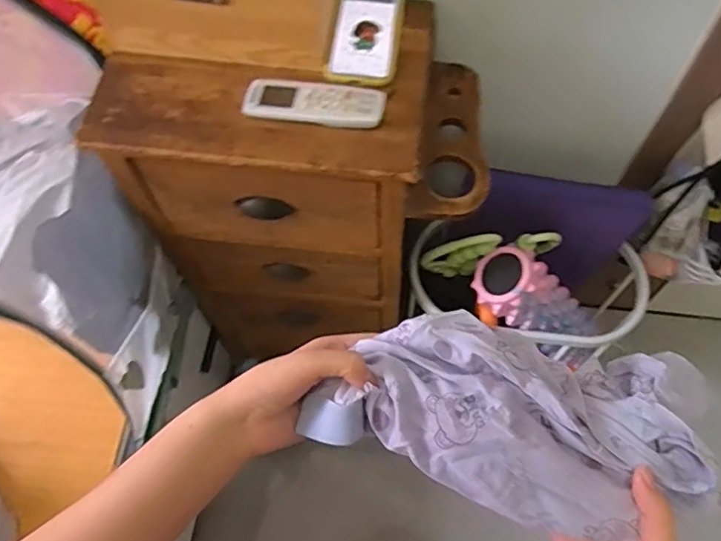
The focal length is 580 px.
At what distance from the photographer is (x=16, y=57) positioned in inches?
41.15

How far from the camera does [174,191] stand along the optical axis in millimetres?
798

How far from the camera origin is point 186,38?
0.735m

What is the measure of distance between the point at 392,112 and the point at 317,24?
0.463ft

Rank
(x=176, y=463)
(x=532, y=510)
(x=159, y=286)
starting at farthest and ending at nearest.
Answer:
(x=159, y=286) → (x=176, y=463) → (x=532, y=510)

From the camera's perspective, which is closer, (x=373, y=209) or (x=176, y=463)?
(x=176, y=463)

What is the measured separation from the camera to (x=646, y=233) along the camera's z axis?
101.9 cm

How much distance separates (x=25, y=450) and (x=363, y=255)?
0.619 m

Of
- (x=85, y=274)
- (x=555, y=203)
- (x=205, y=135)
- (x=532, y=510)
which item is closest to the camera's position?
(x=532, y=510)

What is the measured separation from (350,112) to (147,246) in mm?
395

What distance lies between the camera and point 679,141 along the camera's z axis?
92.4 centimetres

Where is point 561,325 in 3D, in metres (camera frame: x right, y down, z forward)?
(0.374, 0.103, 1.034)

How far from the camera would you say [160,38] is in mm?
736

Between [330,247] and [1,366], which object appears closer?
[330,247]

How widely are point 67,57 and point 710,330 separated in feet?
5.280

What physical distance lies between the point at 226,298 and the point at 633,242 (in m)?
0.757

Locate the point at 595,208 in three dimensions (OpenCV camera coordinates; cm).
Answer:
(41.5, -10.9, 99.7)

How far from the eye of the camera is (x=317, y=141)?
69.9cm

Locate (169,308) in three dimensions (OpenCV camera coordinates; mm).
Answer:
(-291, 61, 919)

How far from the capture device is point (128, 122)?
0.725 meters

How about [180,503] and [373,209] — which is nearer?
[180,503]

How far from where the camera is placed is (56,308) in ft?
3.169

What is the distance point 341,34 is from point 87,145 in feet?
1.097
